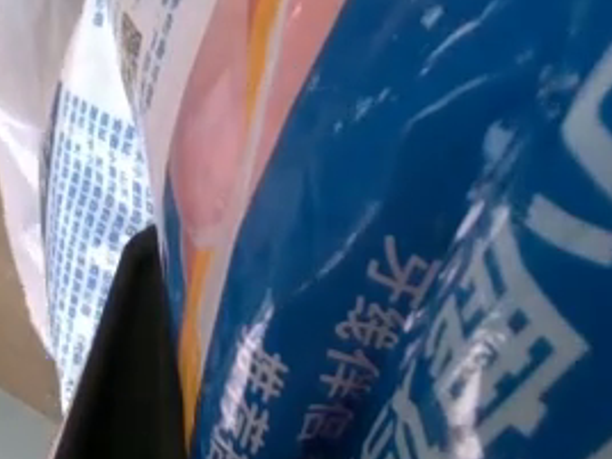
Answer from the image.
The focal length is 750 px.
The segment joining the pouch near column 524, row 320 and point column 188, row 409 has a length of 4.0 cm.
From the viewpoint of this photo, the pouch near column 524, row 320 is 5.2 cm away.
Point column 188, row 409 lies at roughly 7.9 cm from the camera.
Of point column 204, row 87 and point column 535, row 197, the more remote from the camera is point column 204, row 87.
